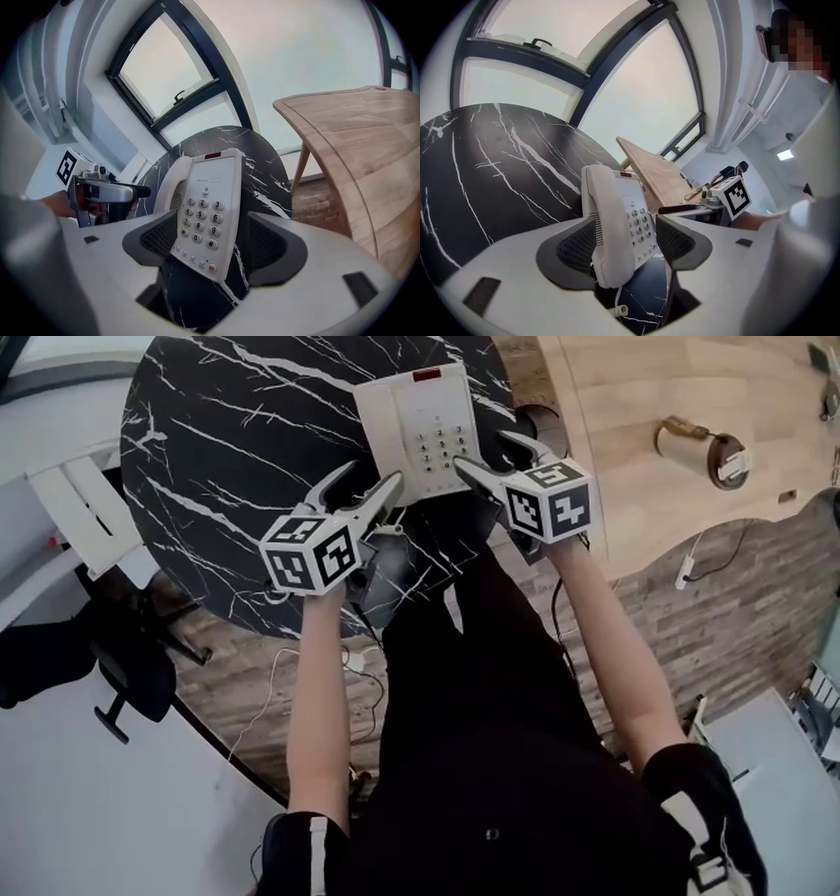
**Answer this for the image: the spot at pixel (x=550, y=117) closer to the camera than the spot at pixel (x=656, y=174)? (Y/N)**
Y

**How far away does the spot at pixel (x=720, y=154) sit from the point where this was shot (metres)? Use a full sentence.**
In this image, the depth of the spot at pixel (x=720, y=154) is roughly 2.41 m.

**From the camera's point of view, is the spot at pixel (x=548, y=205) more than 0.09 m away? (Y/N)**
Y

**Which of the spot at pixel (x=667, y=236) or the spot at pixel (x=702, y=143) is the shorter distance from the camera? Use a full sentence.**
Between the spot at pixel (x=667, y=236) and the spot at pixel (x=702, y=143), the lens is nearest to the spot at pixel (x=667, y=236).

**Depth of the spot at pixel (x=651, y=202) from the viewer (metres)? Use a full sentence.**
Along the camera's viewing axis, the spot at pixel (x=651, y=202) is 0.38 m out.

